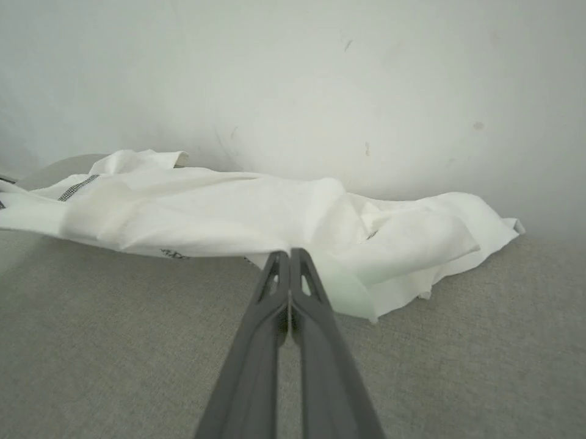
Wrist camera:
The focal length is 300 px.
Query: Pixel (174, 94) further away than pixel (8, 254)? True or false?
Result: true
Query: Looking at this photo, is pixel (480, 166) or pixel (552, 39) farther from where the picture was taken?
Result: pixel (480, 166)
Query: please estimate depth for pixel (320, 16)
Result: around 316mm
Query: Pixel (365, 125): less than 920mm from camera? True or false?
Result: true
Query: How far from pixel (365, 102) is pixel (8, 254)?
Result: around 434mm
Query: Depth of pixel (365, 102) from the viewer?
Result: around 359mm
